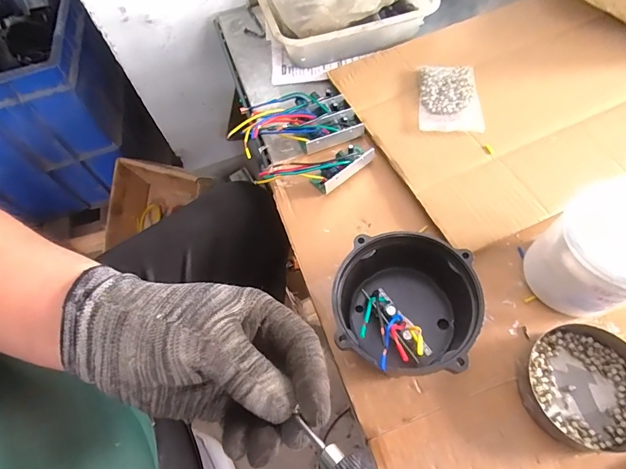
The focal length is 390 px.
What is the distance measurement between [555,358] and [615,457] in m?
0.087

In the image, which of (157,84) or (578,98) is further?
(157,84)

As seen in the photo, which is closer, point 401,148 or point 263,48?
point 401,148

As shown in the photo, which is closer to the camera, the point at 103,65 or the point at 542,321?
the point at 542,321

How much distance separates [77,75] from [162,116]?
17.7cm

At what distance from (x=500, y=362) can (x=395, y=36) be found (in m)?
0.472

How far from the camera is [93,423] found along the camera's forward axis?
0.289 metres

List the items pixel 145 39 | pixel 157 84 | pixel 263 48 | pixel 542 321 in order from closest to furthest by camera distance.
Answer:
pixel 542 321
pixel 263 48
pixel 145 39
pixel 157 84

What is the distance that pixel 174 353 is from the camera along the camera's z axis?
204 mm

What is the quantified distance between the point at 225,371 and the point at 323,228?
27.2cm

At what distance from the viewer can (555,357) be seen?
14.72 inches

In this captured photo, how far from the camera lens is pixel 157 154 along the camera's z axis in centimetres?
92.3

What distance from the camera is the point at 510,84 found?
1.733ft

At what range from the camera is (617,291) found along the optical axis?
0.323 metres

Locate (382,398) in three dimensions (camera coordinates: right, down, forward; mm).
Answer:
(66, 157, 370)

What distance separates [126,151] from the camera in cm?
89.7

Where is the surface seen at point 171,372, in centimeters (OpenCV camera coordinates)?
(-7.5, 7.4, 20.6)

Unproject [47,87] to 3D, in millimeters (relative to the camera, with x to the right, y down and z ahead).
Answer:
(-502, -278, 731)

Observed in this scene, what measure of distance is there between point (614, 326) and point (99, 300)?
464 millimetres

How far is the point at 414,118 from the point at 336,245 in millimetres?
208

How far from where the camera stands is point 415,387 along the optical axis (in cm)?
37.2

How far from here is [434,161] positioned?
0.477m

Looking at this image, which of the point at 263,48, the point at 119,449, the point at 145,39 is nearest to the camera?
the point at 119,449
